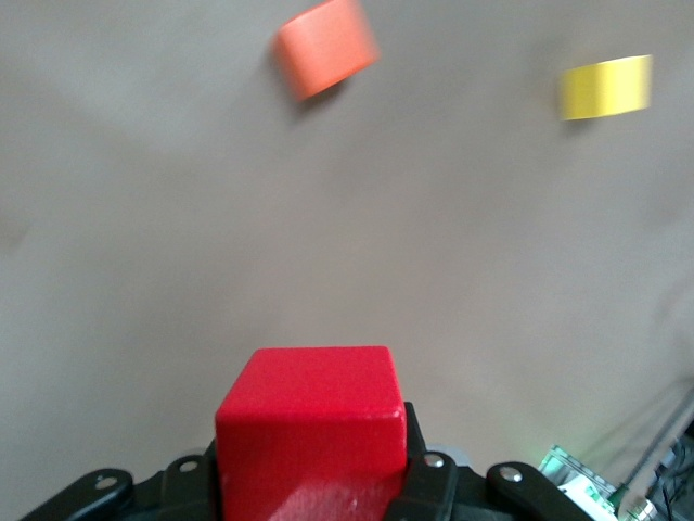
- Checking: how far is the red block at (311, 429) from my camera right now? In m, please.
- 0.108 meters.
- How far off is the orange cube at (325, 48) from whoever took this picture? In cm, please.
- 30.0 centimeters.
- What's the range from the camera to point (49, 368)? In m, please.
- 0.319 meters.
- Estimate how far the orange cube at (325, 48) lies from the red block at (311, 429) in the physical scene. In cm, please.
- 27.6 centimeters.
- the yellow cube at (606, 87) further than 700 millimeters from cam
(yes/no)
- No.
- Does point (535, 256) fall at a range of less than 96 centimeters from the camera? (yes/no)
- Yes.
